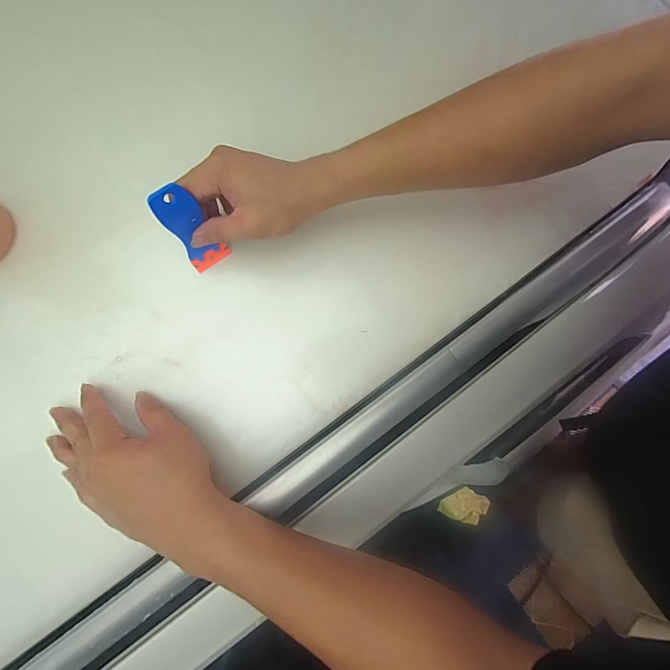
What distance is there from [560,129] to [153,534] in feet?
1.399

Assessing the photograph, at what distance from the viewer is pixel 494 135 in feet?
0.875

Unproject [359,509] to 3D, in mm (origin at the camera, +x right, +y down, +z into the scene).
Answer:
(28, 198, 388)

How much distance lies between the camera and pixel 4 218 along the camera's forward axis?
35.3 cm

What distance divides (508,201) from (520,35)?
0.434 meters

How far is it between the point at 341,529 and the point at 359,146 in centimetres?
39.1

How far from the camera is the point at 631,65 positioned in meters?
0.222

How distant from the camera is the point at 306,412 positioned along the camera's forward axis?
0.352 m

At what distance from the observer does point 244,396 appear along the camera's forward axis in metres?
0.348

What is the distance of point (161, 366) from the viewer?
343mm

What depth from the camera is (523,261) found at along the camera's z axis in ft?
1.290

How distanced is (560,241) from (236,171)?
36.9 centimetres

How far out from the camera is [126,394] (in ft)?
1.107

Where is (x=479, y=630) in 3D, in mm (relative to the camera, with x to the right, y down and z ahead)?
(105, 214, 248)

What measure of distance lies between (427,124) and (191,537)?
1.206 feet

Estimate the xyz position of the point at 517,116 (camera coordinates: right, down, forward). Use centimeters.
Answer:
(13.6, -16.3, 25.5)

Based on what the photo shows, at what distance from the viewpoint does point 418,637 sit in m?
0.234

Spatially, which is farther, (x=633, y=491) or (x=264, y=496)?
(x=633, y=491)

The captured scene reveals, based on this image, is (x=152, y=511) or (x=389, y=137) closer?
(x=152, y=511)

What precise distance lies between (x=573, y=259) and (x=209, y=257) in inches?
14.78
